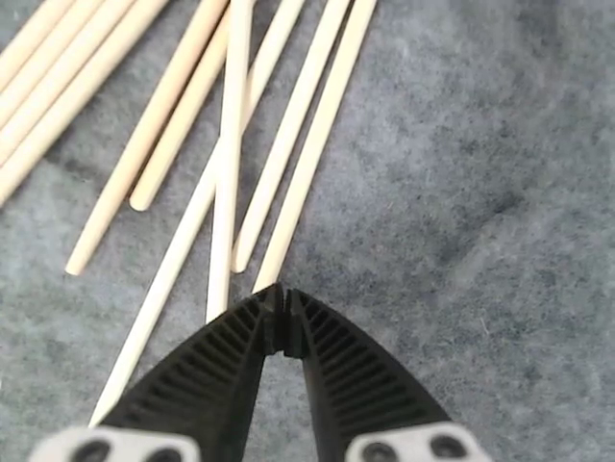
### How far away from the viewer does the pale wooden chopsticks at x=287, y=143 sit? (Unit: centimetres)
12.9 centimetres

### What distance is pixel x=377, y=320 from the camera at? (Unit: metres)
0.140 metres

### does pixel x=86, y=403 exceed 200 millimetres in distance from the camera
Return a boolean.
false

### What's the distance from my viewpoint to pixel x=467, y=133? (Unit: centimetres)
13.5 centimetres

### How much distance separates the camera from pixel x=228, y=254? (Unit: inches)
5.1 inches

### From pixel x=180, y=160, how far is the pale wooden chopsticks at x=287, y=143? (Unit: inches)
1.3 inches

